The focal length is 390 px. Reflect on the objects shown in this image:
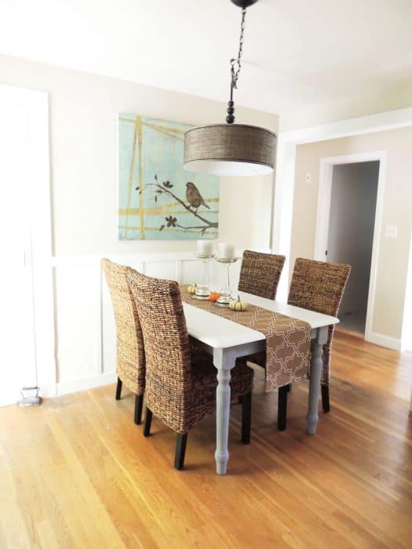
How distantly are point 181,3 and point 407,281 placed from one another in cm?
329

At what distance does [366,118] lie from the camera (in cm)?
314

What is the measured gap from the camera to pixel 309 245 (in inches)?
192

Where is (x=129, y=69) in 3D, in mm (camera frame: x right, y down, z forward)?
(-537, -1432, 2738)

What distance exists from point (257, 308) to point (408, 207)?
233 centimetres

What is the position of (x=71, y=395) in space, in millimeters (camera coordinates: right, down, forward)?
(-1000, 899, 2908)

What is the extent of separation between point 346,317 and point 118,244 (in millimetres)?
3512

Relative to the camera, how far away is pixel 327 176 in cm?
474

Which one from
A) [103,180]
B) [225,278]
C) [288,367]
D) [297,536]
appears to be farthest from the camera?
[225,278]

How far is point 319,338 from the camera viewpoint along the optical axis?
7.52ft

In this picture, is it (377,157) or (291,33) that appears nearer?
(291,33)

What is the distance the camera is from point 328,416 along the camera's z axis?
2688 millimetres

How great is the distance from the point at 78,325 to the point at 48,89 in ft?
5.42

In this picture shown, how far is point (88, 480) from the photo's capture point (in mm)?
1985

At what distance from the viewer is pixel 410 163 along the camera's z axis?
12.7ft

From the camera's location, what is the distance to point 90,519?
1.73 m

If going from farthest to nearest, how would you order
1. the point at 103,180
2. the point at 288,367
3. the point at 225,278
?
the point at 225,278, the point at 103,180, the point at 288,367

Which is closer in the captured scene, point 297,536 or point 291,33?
point 297,536

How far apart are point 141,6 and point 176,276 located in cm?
199

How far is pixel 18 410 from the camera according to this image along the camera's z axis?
8.77 feet

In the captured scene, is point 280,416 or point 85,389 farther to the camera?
point 85,389

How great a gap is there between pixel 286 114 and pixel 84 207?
2176mm

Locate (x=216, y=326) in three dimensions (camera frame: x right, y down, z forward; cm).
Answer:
(6, 28, 212)
